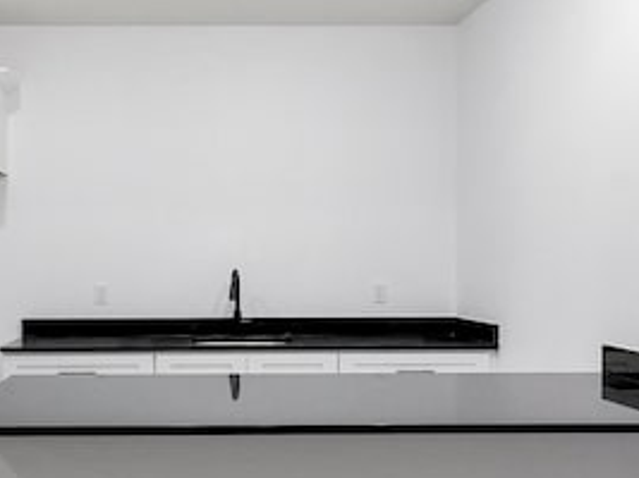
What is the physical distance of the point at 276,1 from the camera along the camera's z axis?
4222 mm

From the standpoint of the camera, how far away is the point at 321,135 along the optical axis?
15.5ft

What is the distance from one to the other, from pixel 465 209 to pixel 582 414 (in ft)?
8.23

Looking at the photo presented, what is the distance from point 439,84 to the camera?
15.8 feet

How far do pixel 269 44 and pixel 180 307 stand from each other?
1502 mm

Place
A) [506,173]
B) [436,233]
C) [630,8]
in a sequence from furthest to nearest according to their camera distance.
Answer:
[436,233]
[506,173]
[630,8]

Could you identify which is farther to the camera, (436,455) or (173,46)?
(173,46)

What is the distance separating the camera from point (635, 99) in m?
2.94

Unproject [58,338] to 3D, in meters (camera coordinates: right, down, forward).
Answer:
(-1.40, 0.53, 4.44)

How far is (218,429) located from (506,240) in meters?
2.39

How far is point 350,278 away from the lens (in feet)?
15.6

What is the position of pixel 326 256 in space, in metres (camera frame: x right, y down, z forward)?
(0.02, 0.10, 4.73)

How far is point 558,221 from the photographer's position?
3.47 m

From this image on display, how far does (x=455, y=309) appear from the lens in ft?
15.7

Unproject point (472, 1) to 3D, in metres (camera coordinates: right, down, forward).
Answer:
(0.72, -1.15, 4.39)

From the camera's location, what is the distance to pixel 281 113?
470cm

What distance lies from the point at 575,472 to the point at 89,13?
3.18 meters

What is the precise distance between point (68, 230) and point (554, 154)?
2.47 meters

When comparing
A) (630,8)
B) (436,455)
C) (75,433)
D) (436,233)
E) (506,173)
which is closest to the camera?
(75,433)

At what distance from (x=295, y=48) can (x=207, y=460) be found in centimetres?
294

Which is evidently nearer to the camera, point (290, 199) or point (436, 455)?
point (436, 455)

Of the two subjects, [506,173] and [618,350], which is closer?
[618,350]

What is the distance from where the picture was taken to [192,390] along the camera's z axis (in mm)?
2461
